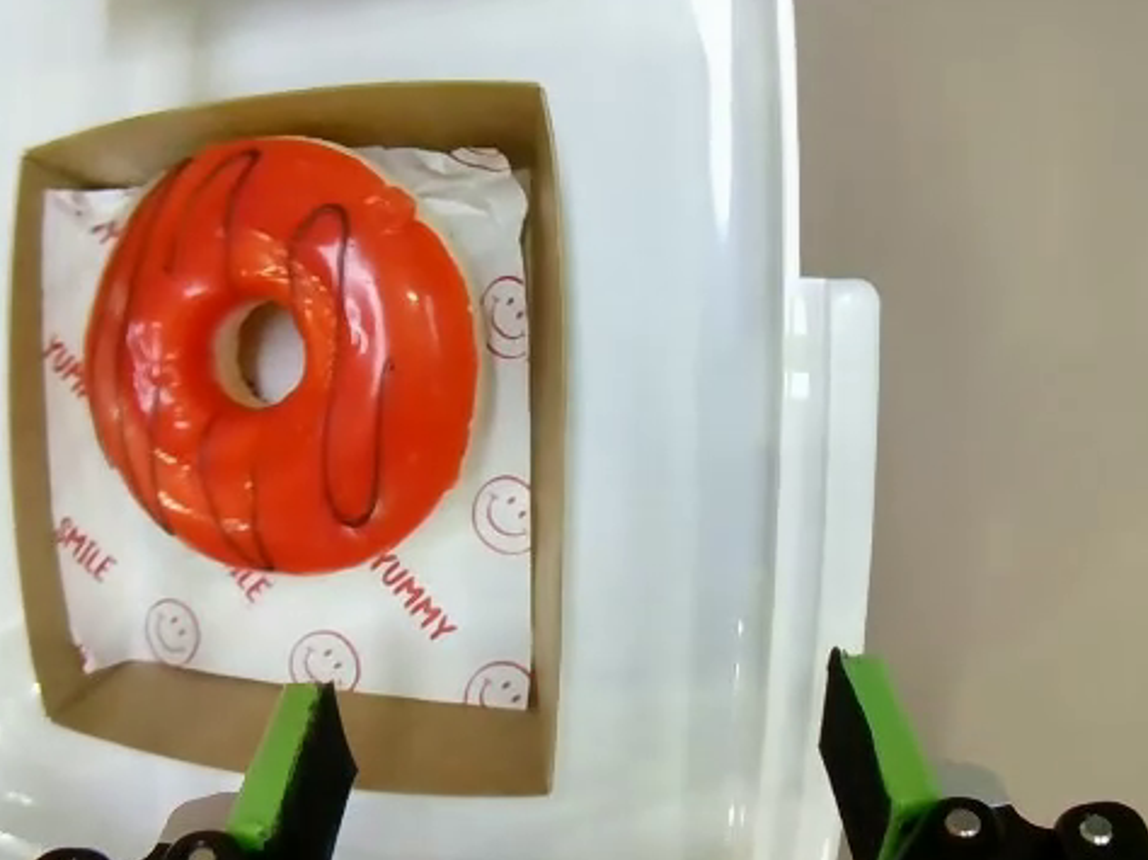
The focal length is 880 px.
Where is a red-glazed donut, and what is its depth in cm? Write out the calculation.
Location: (308, 483)
Edge pixels: (280, 139), (280, 570)
Size in pixels = 570 − 139 = 431 px
Actual size ≈ 8.9 cm
Depth = focal length × actual size ÷ size in pixels = 880 × 8.9 ÷ 431 = 18.2 cm
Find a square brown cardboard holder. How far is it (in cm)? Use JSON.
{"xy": [437, 749], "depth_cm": 18.8}
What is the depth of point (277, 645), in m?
0.212
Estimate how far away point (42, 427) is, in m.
0.198
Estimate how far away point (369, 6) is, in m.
0.197
